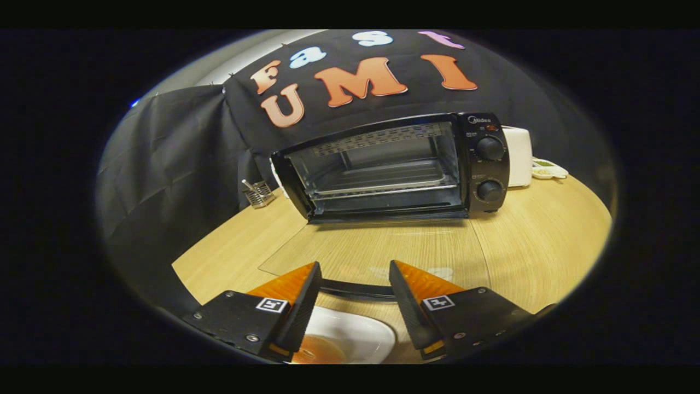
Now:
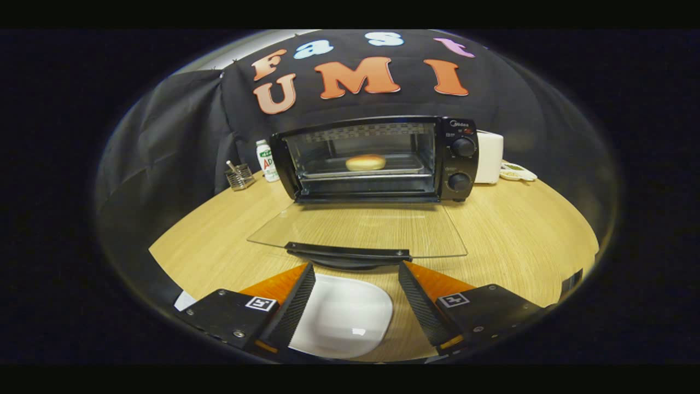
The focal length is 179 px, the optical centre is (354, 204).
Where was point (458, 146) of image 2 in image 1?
[483, 148]
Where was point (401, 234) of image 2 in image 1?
[423, 256]
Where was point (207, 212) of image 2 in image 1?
[228, 231]
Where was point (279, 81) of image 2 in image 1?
[283, 92]
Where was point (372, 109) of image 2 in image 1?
[384, 113]
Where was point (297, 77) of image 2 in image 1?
[299, 87]
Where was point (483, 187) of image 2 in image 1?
[516, 191]
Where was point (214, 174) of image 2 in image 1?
[237, 191]
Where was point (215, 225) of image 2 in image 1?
[234, 246]
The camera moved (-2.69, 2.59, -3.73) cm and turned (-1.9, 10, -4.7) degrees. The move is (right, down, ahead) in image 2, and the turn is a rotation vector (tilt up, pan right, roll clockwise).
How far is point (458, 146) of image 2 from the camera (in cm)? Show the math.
Match in image 1: (483, 148)
Lens distortion: too large to triangulate
Depth ≈ 23.7 cm
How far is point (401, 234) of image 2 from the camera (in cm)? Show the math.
Match in image 1: (423, 256)
Lens distortion: too large to triangulate
Depth ≈ 26.2 cm
